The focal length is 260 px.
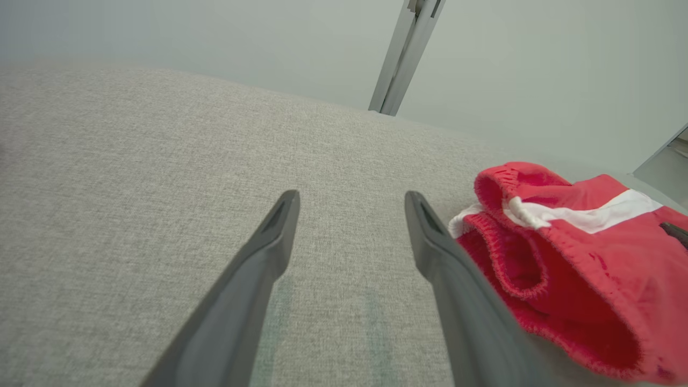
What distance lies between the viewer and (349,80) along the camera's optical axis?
0.588 meters

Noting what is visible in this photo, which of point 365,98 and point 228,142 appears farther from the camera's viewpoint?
point 365,98

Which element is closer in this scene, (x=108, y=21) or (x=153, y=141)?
(x=153, y=141)

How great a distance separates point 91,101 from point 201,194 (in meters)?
0.147

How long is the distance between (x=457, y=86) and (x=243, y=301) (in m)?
0.684

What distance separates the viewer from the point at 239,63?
21.24 inches

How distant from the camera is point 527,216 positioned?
139mm

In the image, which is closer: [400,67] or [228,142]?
[228,142]

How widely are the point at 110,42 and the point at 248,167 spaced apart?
0.558 metres

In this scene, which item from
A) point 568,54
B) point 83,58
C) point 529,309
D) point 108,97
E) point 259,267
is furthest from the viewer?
point 568,54

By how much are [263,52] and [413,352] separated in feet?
1.884

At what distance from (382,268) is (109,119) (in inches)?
8.98

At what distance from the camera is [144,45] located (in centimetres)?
49.8

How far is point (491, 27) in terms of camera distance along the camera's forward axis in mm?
543

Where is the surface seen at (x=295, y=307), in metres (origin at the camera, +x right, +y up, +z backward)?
(-0.024, -0.060, -0.128)

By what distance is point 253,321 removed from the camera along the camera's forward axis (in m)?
0.066

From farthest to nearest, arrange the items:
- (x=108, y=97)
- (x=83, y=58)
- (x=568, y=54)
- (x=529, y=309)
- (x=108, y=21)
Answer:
(x=568, y=54)
(x=108, y=21)
(x=83, y=58)
(x=108, y=97)
(x=529, y=309)

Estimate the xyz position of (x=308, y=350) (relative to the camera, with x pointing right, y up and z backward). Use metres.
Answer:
(-0.016, -0.075, -0.116)

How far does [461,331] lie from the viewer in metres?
0.062

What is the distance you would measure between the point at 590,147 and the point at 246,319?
3.530 feet

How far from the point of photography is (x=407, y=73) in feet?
1.950

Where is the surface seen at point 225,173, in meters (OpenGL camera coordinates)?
(-0.082, 0.008, -0.179)

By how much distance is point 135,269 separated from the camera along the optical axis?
12.1cm
